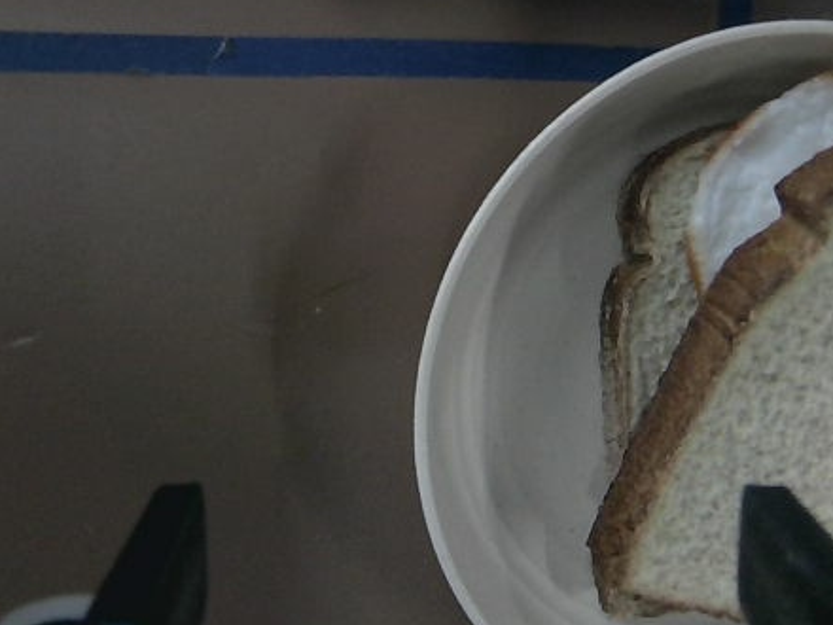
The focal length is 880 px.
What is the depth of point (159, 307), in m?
0.225
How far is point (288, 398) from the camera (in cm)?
23.4
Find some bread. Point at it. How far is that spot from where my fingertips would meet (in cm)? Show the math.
Where the fingertips would meet: at (465, 507), depth ≈ 16.0 cm
Bread: at (650, 294), depth ≈ 22.8 cm
Forward = object depth - fingertip depth = 22.8 - 16.0 = 6.8 cm
Right of the fingertips ≈ 5.3 cm
Down from the fingertips ≈ -3.1 cm
Straight-line distance = √(forward² + right² + down²) = √(6.8² + 5.3² + (-3.1)²) = 9.2 cm
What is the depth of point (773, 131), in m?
0.223
